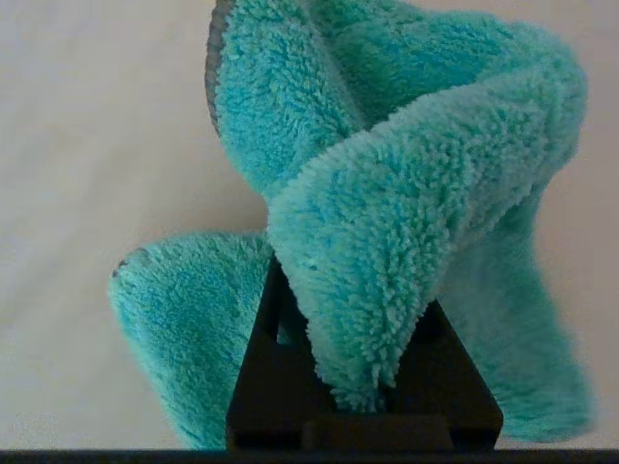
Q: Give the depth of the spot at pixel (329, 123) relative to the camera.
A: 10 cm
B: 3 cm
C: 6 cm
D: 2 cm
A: A
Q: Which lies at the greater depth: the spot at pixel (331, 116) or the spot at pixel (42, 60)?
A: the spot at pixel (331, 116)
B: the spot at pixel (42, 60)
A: B
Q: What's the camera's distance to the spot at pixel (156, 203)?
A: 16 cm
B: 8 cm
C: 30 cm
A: A
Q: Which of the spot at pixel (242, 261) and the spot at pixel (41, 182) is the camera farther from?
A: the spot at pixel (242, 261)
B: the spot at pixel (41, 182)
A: B
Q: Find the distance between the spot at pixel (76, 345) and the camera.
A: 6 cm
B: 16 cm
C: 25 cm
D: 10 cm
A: B
